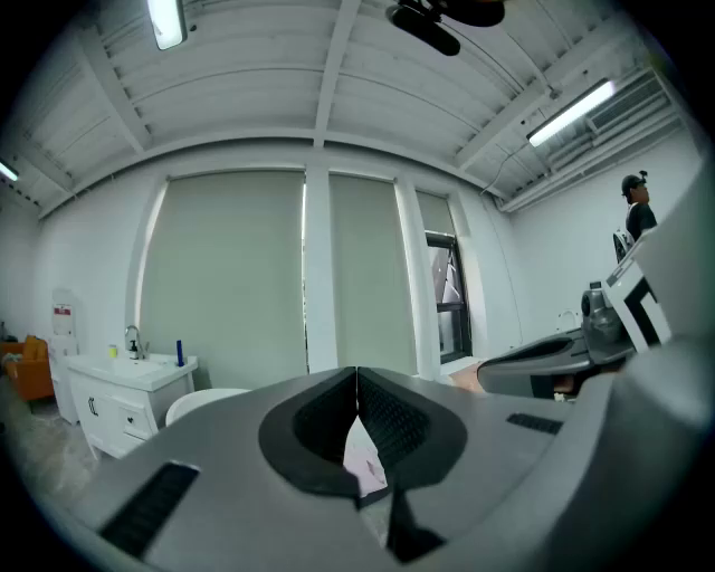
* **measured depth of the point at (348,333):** 1.36 m
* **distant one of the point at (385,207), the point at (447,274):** the point at (447,274)
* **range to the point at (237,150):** 1.16 m
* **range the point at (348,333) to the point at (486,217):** 2.47 m
